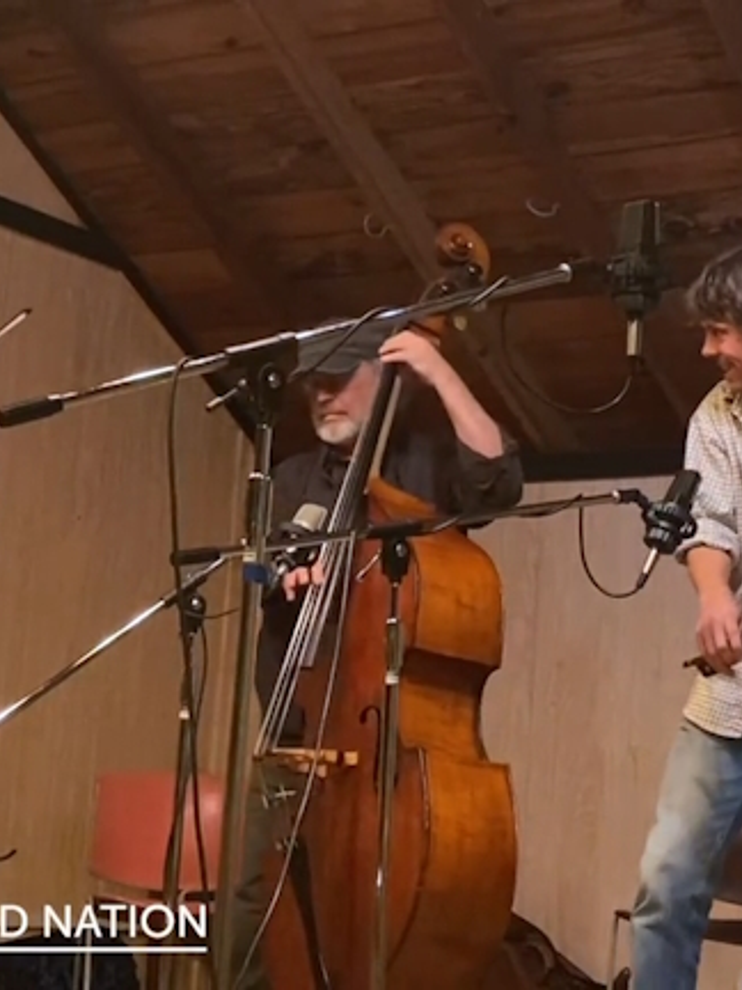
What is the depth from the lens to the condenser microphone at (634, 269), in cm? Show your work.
Edge pixels: (633, 201), (633, 359)
True size across the view ≈ 20.5 cm
Apparent size = 359 − 201 = 158 px
Focal length ≈ 1810 px
Distance from the camera = focal length × true size / apparent size = 1810 × 20.5 / 158 = 234.8 cm
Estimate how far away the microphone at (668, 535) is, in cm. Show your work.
Edge pixels: (697, 471), (636, 586)
True size across the view ≈ 18.1 cm
Apparent size = √((697 − 636)² + (586 − 471)²) = 130 px
Distance from the camera = focal length × true size / apparent size = 1810 × 18.1 / 130 = 252.0 cm
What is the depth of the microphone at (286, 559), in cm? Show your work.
Edge pixels: (327, 508), (259, 584)
True size across the view ≈ 15.9 cm
Apparent size = √((327 − 259)² + (584 − 508)²) = 102 px
Distance from the camera = focal length × true size / apparent size = 1810 × 15.9 / 102 = 282.1 cm
